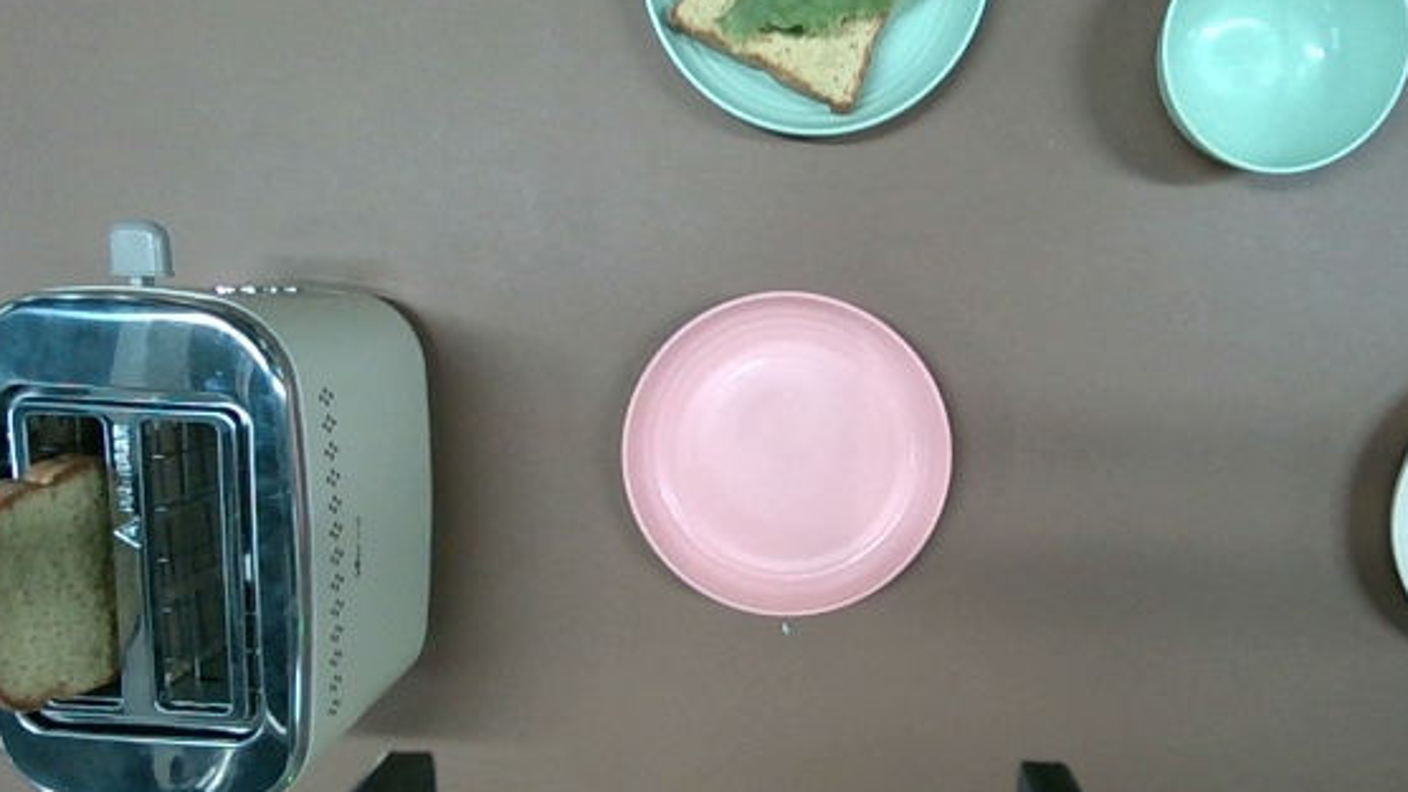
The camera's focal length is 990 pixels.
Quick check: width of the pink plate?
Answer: 20 cm
